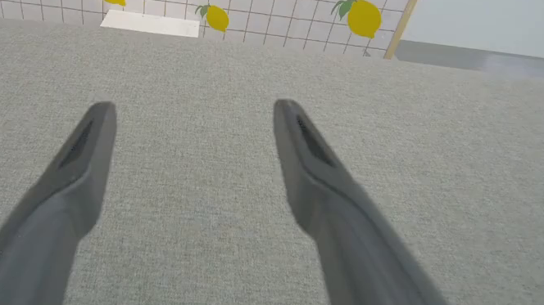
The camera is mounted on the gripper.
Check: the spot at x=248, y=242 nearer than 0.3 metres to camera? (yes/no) Yes
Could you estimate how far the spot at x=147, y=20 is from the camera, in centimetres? Around 85.3 centimetres.
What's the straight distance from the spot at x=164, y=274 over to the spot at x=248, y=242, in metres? Just about 0.051 metres.
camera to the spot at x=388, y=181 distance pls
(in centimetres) It's about 30.1 centimetres away.
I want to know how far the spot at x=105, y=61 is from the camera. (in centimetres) The depth is 33.9 centimetres.
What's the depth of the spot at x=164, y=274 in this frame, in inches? I'd estimate 8.3 inches.
